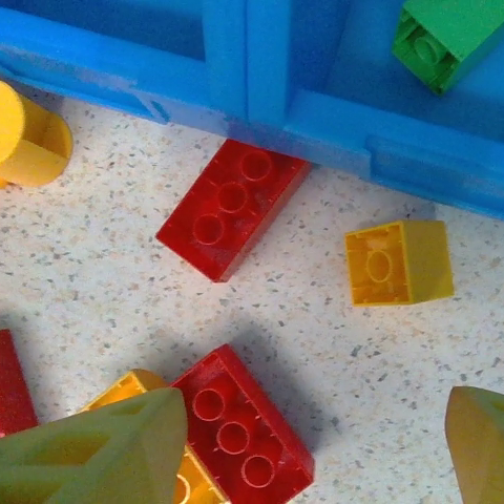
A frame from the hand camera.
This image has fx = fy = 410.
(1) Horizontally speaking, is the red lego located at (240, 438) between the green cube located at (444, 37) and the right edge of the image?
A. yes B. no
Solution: B. no
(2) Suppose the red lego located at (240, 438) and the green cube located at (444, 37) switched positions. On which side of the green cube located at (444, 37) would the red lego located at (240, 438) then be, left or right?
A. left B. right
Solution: B. right
